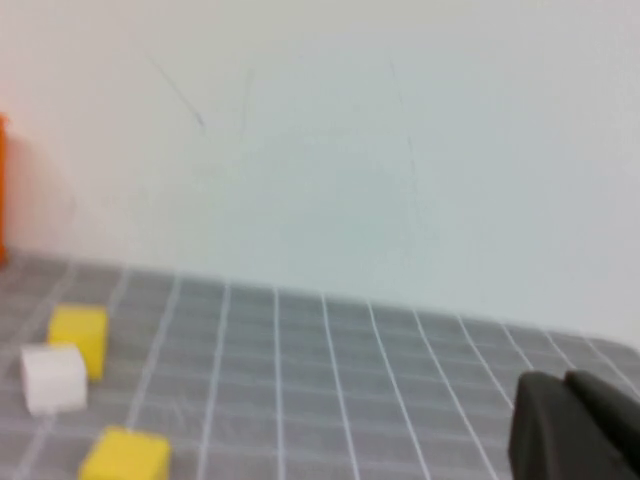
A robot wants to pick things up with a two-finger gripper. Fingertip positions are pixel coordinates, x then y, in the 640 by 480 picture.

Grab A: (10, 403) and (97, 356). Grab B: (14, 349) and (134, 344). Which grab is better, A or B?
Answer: B

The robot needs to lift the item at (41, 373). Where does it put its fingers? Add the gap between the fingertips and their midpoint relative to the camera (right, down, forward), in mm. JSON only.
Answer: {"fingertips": [[11, 364], [112, 376]], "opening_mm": 66, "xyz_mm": [-173, 80, 415]}

